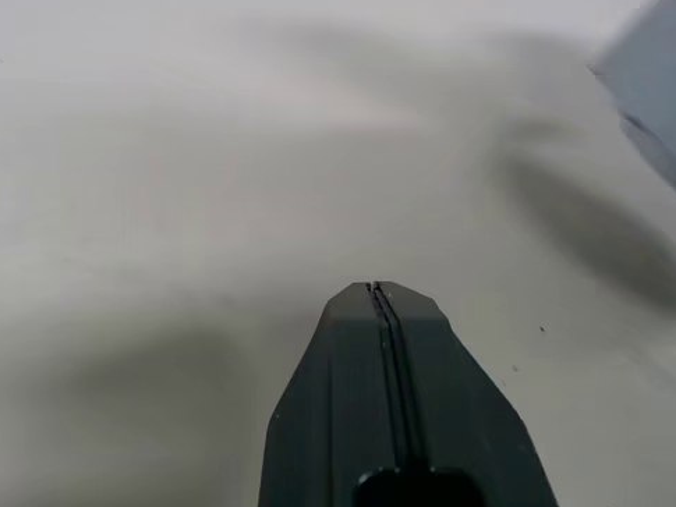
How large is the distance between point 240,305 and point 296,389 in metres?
0.067

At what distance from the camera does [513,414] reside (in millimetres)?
66

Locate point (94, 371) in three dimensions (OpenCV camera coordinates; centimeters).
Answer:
(-5.2, 2.5, 11.6)

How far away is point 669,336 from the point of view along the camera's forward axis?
0.521ft

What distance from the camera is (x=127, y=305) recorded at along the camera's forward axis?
129mm

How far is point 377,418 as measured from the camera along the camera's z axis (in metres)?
0.063

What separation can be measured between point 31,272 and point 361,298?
8.9 cm

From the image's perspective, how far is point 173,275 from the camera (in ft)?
0.453

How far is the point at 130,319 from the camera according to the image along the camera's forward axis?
0.127 m

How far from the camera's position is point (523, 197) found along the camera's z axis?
181 mm

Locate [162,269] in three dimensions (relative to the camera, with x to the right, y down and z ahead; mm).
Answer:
(-44, 4, 139)

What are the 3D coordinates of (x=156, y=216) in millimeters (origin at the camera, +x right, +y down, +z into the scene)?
(-50, -10, 150)

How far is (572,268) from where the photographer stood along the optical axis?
16.7 centimetres

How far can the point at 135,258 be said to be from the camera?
0.140m
